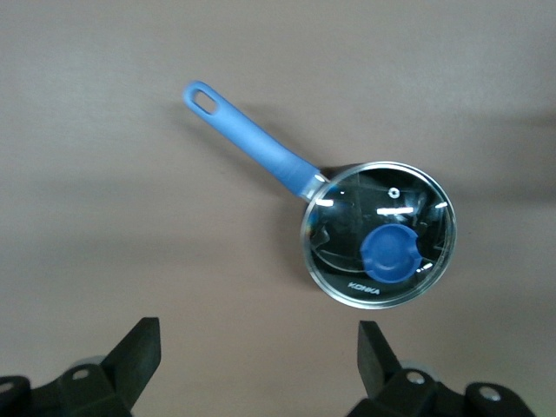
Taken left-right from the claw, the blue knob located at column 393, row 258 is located 0.124 m to the right.
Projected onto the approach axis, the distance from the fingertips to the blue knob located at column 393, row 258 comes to 0.176 m.
